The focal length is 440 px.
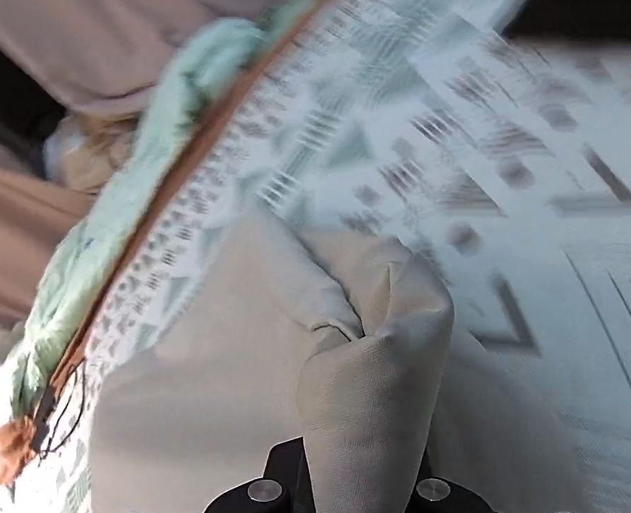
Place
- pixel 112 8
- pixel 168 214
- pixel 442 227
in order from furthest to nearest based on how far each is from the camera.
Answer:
pixel 112 8, pixel 168 214, pixel 442 227

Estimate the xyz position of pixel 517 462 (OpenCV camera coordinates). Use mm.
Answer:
(72, 73, 131)

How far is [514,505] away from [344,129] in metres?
0.372

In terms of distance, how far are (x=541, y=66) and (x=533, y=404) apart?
9.12 inches

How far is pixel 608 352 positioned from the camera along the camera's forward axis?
0.445 ft

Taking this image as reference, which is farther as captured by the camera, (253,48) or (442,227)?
(253,48)

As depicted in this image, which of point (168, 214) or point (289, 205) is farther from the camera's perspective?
point (168, 214)

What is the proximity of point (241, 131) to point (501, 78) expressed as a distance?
48.9cm

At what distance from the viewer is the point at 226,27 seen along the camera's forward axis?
1.138 m

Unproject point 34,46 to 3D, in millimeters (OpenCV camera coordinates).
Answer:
(-931, -706, 1089)

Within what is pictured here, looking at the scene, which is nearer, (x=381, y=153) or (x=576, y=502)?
(x=576, y=502)

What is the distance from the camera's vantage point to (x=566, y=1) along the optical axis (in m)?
0.205

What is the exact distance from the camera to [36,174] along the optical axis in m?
1.337

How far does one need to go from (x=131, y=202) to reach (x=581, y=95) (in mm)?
1027

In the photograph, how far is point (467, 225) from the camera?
22.7 cm

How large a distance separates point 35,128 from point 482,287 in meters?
1.964

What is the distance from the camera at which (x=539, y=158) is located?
213 mm

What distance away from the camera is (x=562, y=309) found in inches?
6.33

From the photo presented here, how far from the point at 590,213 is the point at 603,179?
2.1 cm

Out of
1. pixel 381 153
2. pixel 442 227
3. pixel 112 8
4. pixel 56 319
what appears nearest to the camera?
pixel 442 227

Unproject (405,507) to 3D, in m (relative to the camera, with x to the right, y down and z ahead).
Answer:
(0.016, 0.047, 0.070)

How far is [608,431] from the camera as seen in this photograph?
11.9cm

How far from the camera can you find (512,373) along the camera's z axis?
161 mm
